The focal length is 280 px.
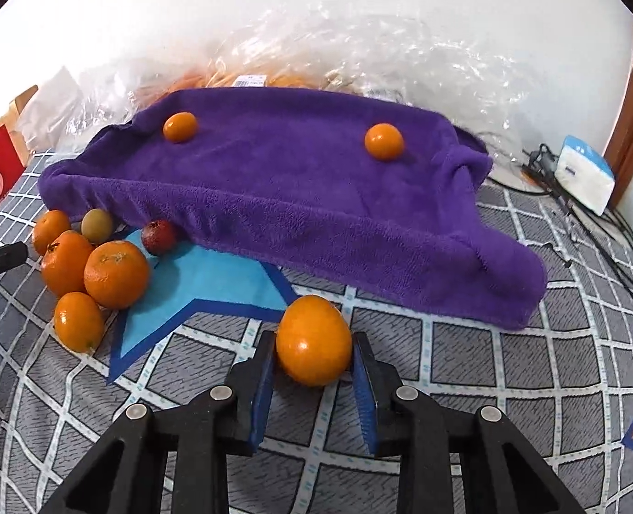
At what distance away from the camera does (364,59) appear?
307 mm

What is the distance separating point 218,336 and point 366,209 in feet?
0.390

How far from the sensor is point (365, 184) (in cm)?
20.1

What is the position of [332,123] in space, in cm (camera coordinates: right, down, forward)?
(1.7, -13.9, 27.1)

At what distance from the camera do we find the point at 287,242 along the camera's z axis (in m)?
0.142

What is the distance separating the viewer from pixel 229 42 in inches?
12.55

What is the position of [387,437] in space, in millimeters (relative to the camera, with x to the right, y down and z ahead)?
(19, 48, 62)

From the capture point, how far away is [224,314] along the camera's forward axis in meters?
0.135

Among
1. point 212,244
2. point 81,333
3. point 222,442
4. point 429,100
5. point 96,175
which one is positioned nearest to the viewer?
point 222,442

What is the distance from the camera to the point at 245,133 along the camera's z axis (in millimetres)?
257

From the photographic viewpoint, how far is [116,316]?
128 millimetres

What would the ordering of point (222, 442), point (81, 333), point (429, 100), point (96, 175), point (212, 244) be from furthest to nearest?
point (429, 100), point (96, 175), point (212, 244), point (81, 333), point (222, 442)

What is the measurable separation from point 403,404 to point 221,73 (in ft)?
1.457

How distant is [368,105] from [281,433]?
28.7cm

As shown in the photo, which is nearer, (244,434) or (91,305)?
(244,434)

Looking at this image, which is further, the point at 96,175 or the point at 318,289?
the point at 96,175

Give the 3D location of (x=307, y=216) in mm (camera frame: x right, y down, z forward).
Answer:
(-4, -19, 130)

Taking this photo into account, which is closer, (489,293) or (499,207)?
(489,293)

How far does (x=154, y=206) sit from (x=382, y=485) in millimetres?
188

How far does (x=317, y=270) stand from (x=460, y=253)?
0.073 metres

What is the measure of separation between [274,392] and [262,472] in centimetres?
3.6

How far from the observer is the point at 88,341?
10.4 centimetres

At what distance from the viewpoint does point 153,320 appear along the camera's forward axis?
12.9cm
